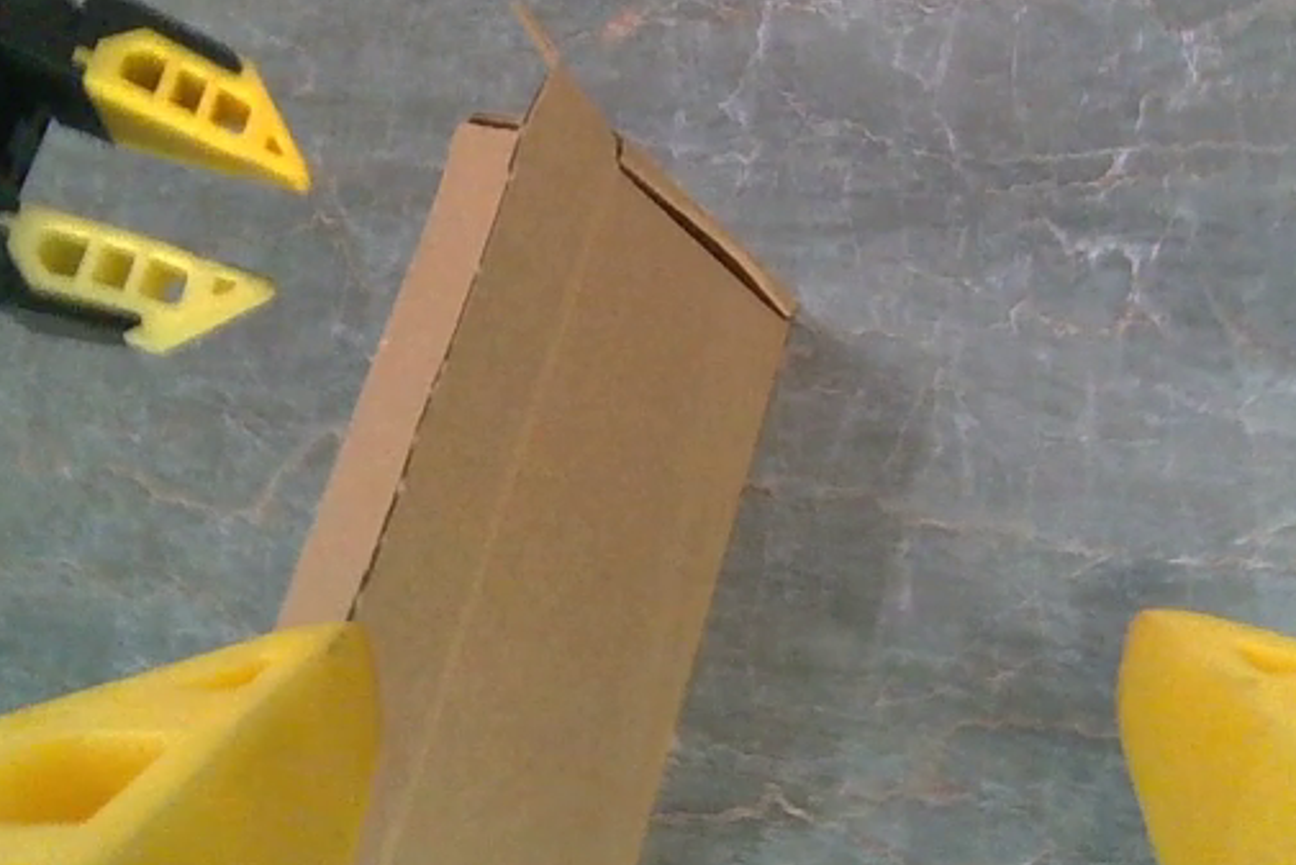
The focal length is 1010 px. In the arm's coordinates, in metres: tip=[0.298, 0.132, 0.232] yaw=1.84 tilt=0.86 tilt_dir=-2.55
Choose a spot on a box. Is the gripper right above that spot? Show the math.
Box: at (601, 396)
Spot straight below the gripper: (1004, 655)
Error right in the image ≈ -0.074 m
Error up in the image ≈ 0.056 m
Image right, in the arm's axes = (cos(yaw), sin(yaw)) = (cos(1.84), sin(1.84)) = (-0.266, 0.964)
Image up, in the arm's axes = (-sin(yaw), cos(yaw)) = (-0.964, -0.266)
Move = error right × image right + error up × image up = -0.074 × (-0.266, 0.964) + 0.056 × (-0.964, -0.266) = (-0.034, -0.086) m
Target = tip + move = (0.298, 0.132) + (-0.034, -0.086) = (0.264, 0.046) m
Distance to move = √((-0.034)² + (-0.086)²) = 0.092 m
Lined up (within 0.02 m)? 0.092 ≥ 0.02, so no
